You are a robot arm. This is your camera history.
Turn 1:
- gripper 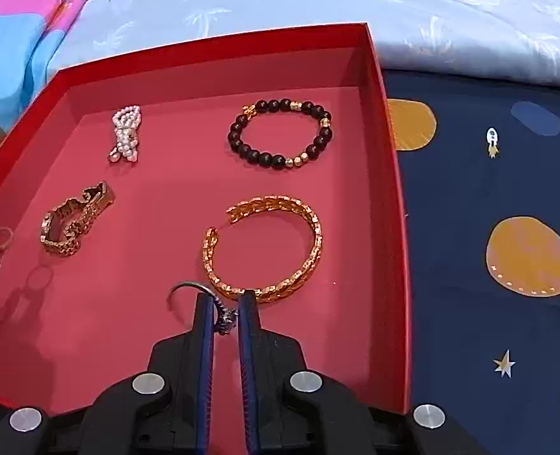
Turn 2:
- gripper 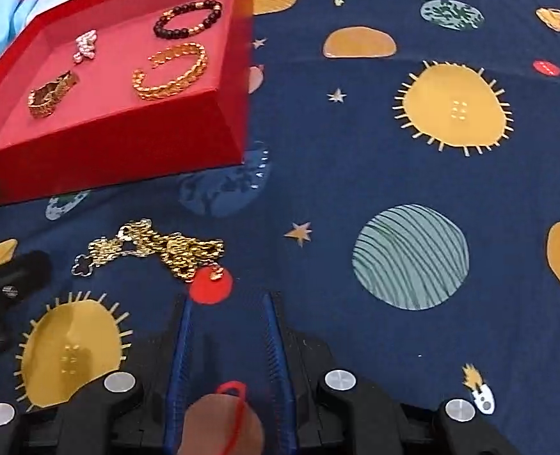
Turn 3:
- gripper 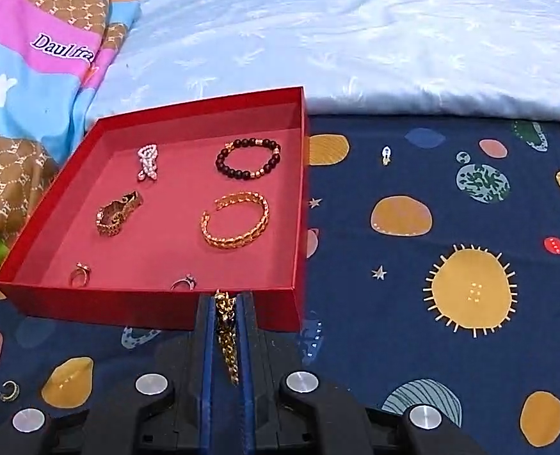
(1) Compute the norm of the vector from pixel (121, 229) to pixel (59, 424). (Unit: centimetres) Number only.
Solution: 30.3
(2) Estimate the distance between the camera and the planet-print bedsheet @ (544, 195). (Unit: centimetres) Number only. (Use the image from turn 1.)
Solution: 18.7
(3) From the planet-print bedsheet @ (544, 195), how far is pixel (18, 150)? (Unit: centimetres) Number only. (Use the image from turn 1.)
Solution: 33.6
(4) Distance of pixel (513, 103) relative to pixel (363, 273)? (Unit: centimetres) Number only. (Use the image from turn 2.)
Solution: 13.9
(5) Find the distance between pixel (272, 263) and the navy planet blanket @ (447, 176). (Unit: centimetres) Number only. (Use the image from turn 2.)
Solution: 9.2
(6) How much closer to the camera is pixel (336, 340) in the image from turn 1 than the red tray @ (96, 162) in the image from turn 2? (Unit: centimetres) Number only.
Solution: 3.4
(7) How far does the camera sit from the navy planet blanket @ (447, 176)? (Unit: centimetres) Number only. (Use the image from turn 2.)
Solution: 17.7
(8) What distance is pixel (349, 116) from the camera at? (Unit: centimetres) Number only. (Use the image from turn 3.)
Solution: 40.9
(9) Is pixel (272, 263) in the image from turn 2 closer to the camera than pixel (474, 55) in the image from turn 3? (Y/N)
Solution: Y
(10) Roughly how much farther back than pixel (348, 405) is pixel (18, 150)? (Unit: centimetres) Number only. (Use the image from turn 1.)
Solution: 15.7
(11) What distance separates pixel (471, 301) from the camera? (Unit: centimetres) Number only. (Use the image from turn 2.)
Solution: 14.5
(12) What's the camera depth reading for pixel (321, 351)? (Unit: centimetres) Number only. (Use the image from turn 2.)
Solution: 9.5
